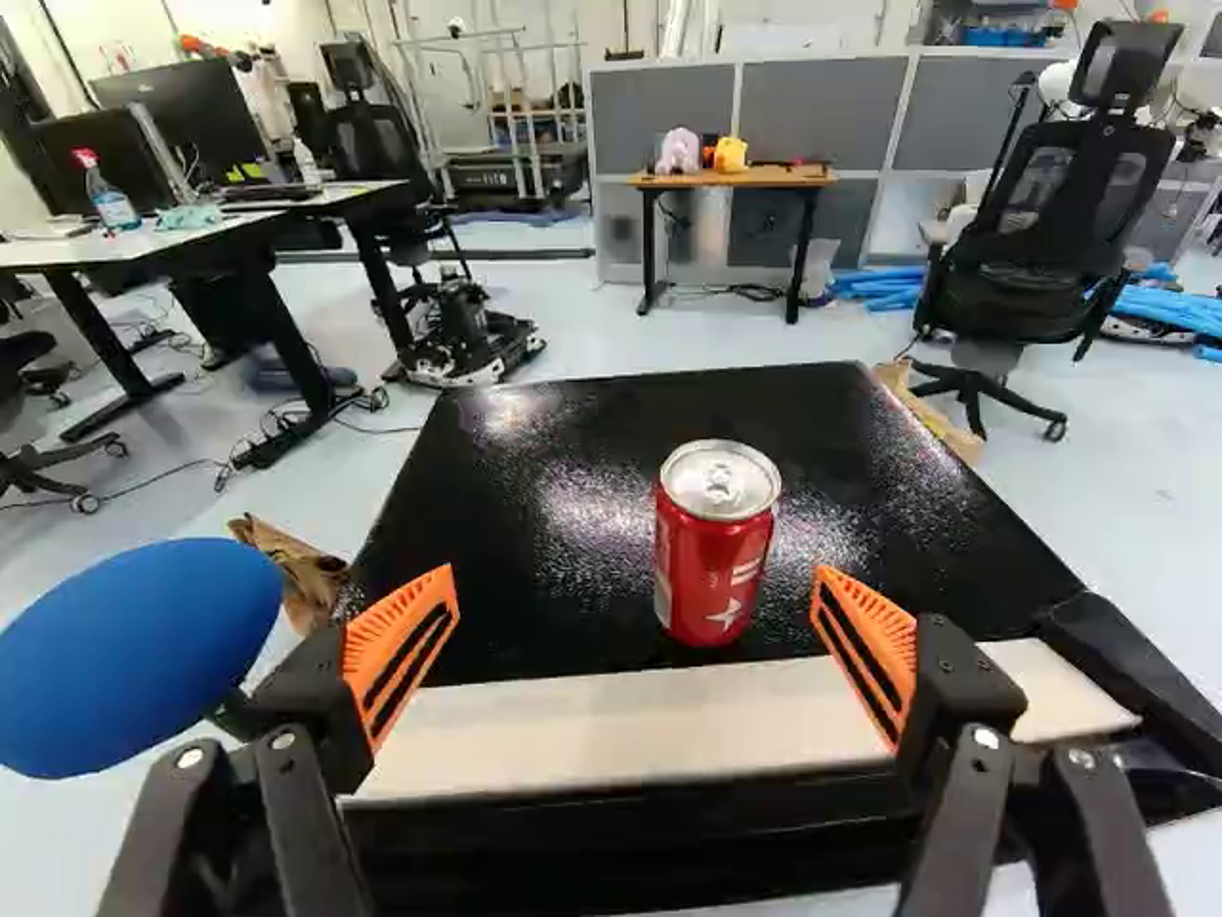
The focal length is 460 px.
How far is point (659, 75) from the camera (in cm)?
245.4
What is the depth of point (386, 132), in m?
2.05
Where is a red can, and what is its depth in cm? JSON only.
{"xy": [718, 486], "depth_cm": 20.4}
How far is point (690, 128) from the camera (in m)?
2.58
